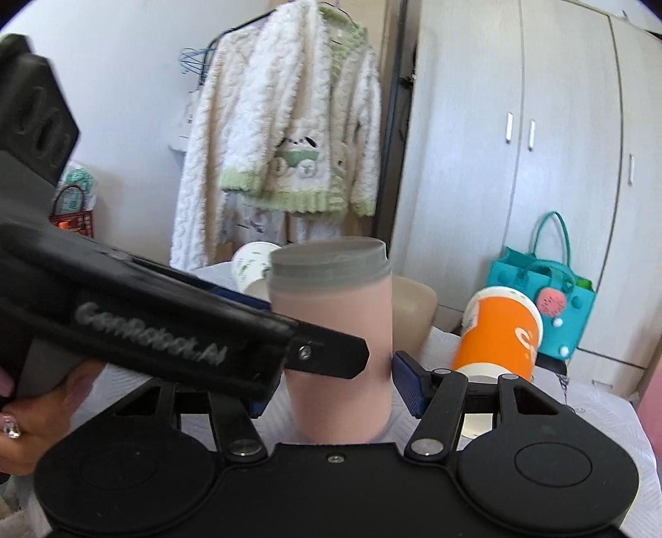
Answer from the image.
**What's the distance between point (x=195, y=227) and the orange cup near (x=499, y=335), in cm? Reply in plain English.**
The Euclidean distance from point (x=195, y=227) to the orange cup near (x=499, y=335) measures 87.1cm.

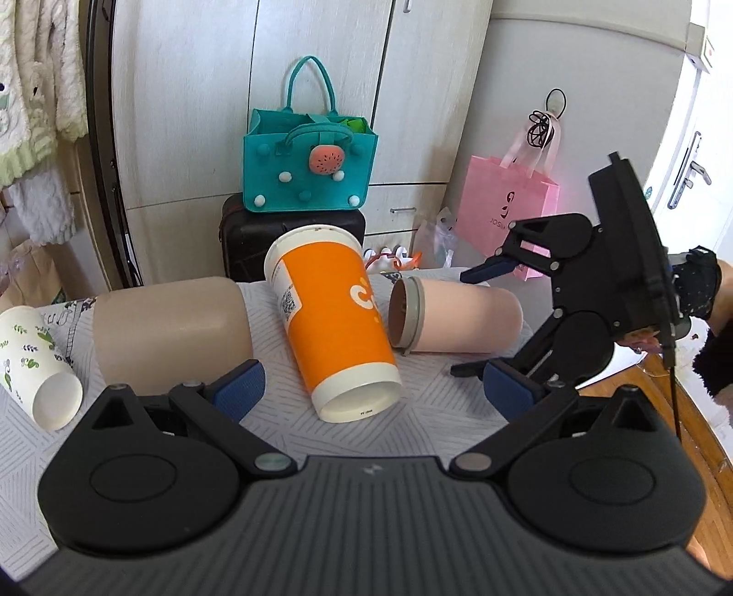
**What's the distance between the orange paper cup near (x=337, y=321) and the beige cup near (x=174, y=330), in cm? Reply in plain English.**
The Euclidean distance from the orange paper cup near (x=337, y=321) to the beige cup near (x=174, y=330) measures 10.3cm.

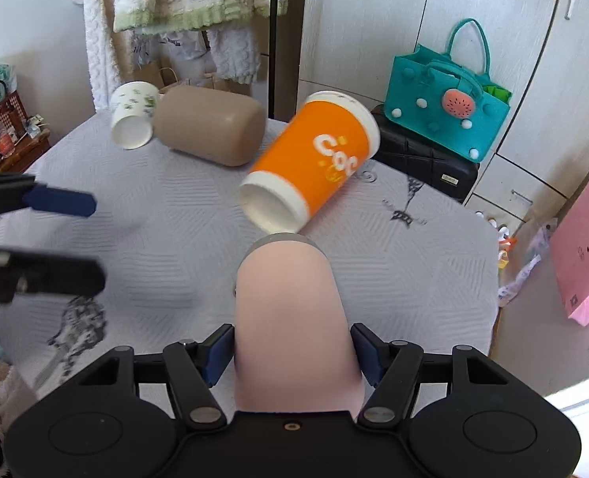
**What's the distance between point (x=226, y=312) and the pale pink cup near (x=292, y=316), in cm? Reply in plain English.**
The Euclidean distance from point (x=226, y=312) to the pale pink cup near (x=292, y=316) measures 10.0cm.

